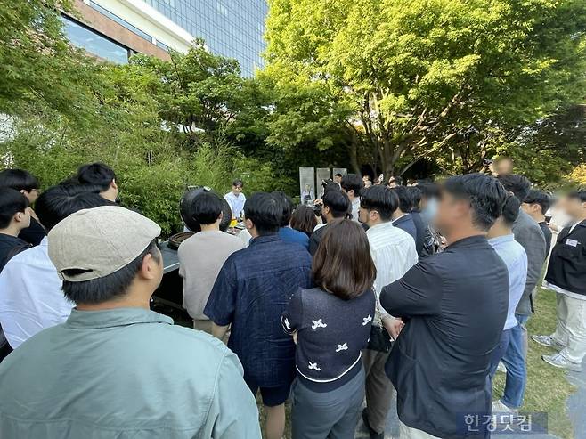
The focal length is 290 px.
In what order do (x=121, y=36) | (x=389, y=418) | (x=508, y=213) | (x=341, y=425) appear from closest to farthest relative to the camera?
1. (x=341, y=425)
2. (x=508, y=213)
3. (x=389, y=418)
4. (x=121, y=36)

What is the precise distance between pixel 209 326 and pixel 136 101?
8.46 metres

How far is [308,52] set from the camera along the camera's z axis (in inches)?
474

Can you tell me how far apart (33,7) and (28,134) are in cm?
317

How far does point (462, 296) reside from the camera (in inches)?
53.1

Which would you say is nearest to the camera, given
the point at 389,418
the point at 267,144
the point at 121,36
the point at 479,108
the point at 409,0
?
the point at 389,418

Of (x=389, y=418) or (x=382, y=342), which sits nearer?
(x=382, y=342)

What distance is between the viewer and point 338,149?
15898 millimetres

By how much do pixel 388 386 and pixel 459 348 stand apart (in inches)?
38.7

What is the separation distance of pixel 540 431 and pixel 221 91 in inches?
527

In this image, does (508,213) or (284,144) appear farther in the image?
(284,144)

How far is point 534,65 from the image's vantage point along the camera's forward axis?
9141 millimetres

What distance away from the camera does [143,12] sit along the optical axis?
2406 cm

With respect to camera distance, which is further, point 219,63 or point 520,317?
point 219,63

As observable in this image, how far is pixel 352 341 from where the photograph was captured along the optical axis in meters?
1.59

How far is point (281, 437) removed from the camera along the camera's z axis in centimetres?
223

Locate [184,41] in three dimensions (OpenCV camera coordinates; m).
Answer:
(-11.16, -18.37, 30.11)

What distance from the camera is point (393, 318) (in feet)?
6.25

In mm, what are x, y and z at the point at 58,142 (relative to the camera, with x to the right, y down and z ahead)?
(-4517, -1491, 5621)

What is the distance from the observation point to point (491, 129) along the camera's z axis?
574 inches

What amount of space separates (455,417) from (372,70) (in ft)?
35.7

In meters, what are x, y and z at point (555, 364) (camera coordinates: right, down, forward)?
(2.89, 1.60, 3.22)

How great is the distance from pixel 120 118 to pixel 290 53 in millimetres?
9791
